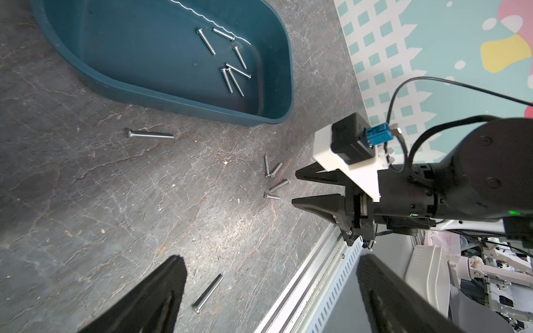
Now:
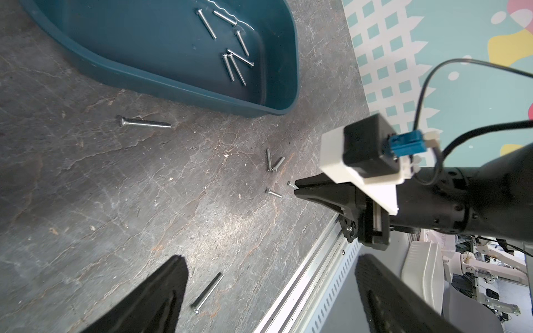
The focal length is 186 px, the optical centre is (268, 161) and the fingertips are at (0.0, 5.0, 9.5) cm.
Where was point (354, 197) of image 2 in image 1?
[344, 205]
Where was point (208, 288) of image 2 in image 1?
[208, 289]
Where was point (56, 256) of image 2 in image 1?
[70, 256]
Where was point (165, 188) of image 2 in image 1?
[168, 194]
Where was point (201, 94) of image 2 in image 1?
[201, 107]
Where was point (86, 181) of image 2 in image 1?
[97, 188]
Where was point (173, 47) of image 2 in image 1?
[176, 64]
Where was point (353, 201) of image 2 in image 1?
[343, 209]
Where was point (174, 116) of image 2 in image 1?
[177, 127]
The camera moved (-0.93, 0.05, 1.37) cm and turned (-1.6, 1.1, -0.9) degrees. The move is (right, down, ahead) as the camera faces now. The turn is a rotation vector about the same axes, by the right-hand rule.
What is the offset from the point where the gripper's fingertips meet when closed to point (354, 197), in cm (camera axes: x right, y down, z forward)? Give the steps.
Same point in image 1: (344, 205)
Lens distortion: small
Corrected for the turn = (344, 205) rotated by (1.6, -1.1, 0.9) degrees = (339, 200)
Shift in x = 339 - 354 = -15 px
Pixels from centre = 339 - 268 = 71 px
Depth = (focal length × move right - pixels from centre × move ahead) / shift = (186 × (-0.93) - 71 × 1.37) / (-15) = (-172.98 - 97.27) / (-15) = -270.25 / (-15) = 18.0 cm
Right of the camera ≈ 8.4 cm
Down from the camera ≈ 3.3 cm
Offset = (right, down, depth) - fingertips = (8.4, 3.3, 18.0) - (0.0, 5.0, 9.5) = (8.4, -1.7, 8.5) cm
Between the fingers? no
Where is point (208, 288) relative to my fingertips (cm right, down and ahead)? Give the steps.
Same point in image 1: (208, 289)
Lens distortion: small
Corrected for the turn = (208, 289) rotated by (1.6, -1.1, 0.9) degrees = (203, 281)
Shift in y = 281 - 288 = -7 px, too small to triangulate
Estimated depth ≈ 21.3 cm
Right of the camera ≈ -6.9 cm
Down from the camera ≈ 13.6 cm
Offset = (right, down, depth) - fingertips = (-6.9, 13.6, 21.3) - (0.0, 5.0, 9.5) = (-6.9, 8.6, 11.8) cm
Between the fingers? no
